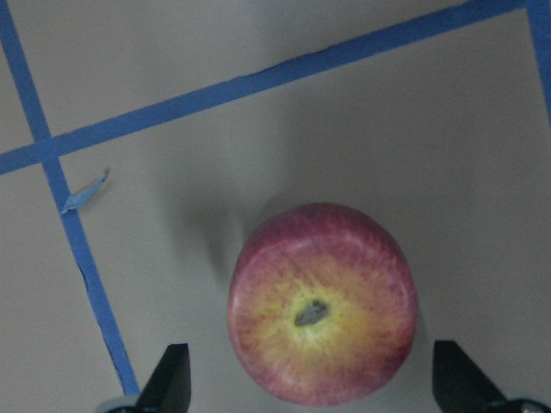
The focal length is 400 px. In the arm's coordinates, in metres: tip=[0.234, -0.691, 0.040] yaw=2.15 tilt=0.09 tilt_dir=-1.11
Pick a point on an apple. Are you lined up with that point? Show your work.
Apple: pixel (323, 302)
Going straight down, the gripper lands at: (308, 351)
Offset right in the image ≈ 0.006 m
Offset up in the image ≈ 0.021 m
Image right, in the arm's axes = (cos(yaw), sin(yaw)) = (cos(2.15), sin(2.15)) = (-0.547, 0.837)
Image up, in the arm's axes = (-sin(yaw), cos(yaw)) = (-0.837, -0.547)
Move = offset right * image right + offset up * image up = 0.006 * (-0.547, 0.837) + 0.021 * (-0.837, -0.547) = (-0.021, -0.006) m
New position = tip + move = (0.234, -0.691) + (-0.021, -0.006) = (0.213, -0.697) m
Length of the move = sqrt((-0.021)^2 + (-0.006)^2) = 0.022 m
Lined up (within 0.02 m)? 0.022 >= 0.02, so no
